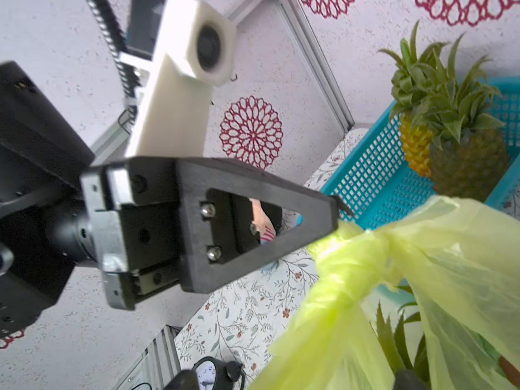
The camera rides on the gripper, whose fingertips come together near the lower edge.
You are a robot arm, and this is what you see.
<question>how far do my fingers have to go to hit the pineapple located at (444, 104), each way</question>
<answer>Right: 17.4cm, up: 7.0cm, forward: 29.4cm</answer>
